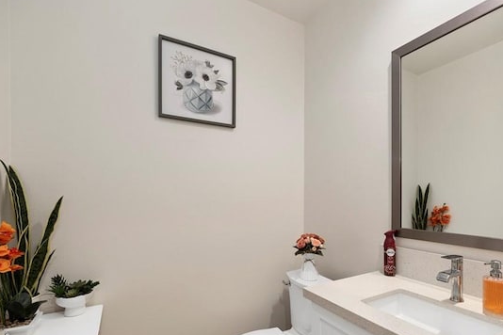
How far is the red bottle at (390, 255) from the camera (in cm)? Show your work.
Edge pixels: (389, 230), (389, 276)
Physical size ≈ 23.4 cm
Size in the image = 276 - 230 = 46 px
Focal length ≈ 280 px
Distance from the camera = focal length × physical size / size in the image = 280 × 23.4 / 46 = 142.4 cm
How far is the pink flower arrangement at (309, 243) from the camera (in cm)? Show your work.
Edge pixels: (293, 246), (324, 246)
Physical size ≈ 19.0 cm
Size in the image = 324 - 293 = 31 px
Distance from the camera = focal length × physical size / size in the image = 280 × 19.0 / 31 = 171.6 cm
